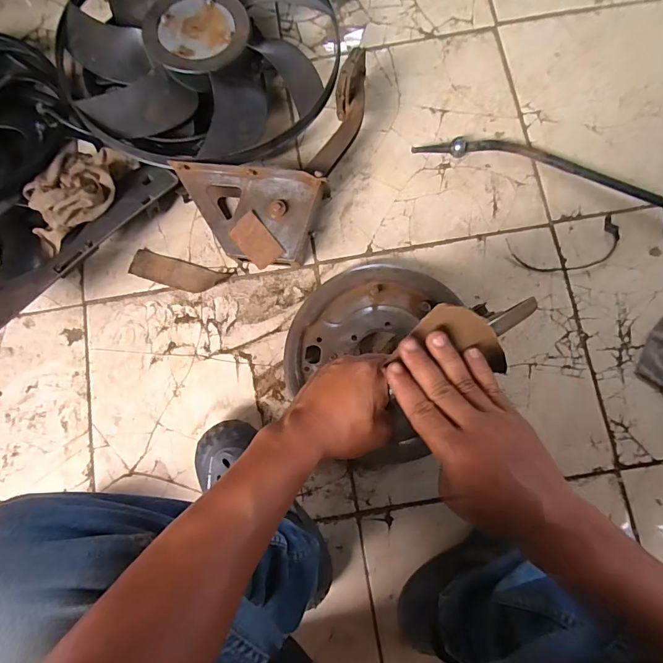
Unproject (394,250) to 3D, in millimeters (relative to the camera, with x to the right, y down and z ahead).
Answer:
(107, -138, 699)

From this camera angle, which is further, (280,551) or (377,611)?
(377,611)

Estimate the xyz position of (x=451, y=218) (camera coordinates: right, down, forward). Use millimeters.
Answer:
(203, -193, 701)

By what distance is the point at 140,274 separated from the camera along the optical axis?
27.31 inches

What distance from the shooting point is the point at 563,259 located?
0.685m

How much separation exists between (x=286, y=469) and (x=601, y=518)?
0.211 m

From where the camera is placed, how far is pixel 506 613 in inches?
16.64

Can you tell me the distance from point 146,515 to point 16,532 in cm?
9.5

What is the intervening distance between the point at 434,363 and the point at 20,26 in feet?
3.140

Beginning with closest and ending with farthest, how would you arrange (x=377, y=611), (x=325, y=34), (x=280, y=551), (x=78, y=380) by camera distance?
(x=280, y=551) → (x=377, y=611) → (x=78, y=380) → (x=325, y=34)

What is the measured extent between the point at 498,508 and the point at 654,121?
0.782 metres

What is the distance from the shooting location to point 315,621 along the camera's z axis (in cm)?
58.4

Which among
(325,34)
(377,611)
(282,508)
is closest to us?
(282,508)

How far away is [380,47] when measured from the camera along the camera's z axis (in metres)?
0.752

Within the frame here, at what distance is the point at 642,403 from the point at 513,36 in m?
0.666

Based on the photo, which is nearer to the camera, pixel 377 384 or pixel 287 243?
pixel 377 384

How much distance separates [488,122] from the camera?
72.4 centimetres

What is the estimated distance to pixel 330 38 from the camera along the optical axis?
0.758 meters

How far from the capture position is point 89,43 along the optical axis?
65.2cm

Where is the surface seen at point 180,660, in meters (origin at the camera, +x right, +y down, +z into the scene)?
(-0.083, 0.182, 0.229)

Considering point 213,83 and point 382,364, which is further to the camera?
point 213,83

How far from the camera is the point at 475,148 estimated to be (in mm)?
697

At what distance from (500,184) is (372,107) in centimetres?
26.3
